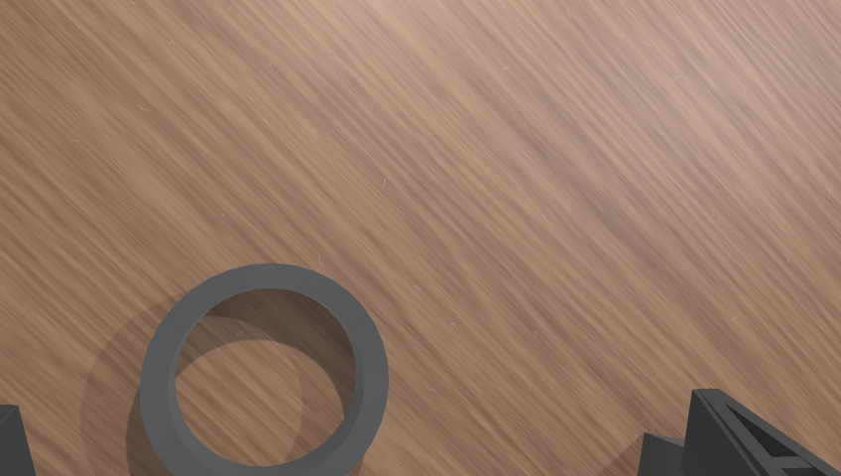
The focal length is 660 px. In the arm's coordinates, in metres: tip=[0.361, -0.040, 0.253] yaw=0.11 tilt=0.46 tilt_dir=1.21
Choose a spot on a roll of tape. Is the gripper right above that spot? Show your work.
Roll of tape: at (166, 357)
Going straight down, the gripper lands at: (293, 337)
Gap right in the picture ≈ -0.049 m
Gap up in the picture ≈ -0.004 m
Picture right, in the arm's axes = (cos(yaw), sin(yaw)) = (cos(0.11), sin(0.11)) = (0.994, 0.110)
Picture up, in the arm's axes = (-sin(yaw), cos(yaw)) = (-0.110, 0.994)
Move = gap right × picture right + gap up × picture up = -0.049 × (0.994, 0.110) + (-0.004) × (-0.110, 0.994) = (-0.048, -0.009) m
Goal = tip + move = (0.361, -0.040) + (-0.048, -0.009) = (0.313, -0.049) m
Length of the move = √((-0.048)² + (-0.009)²) = 0.049 m
Lined up (within 0.02 m)? 0.049 ≥ 0.02, so no
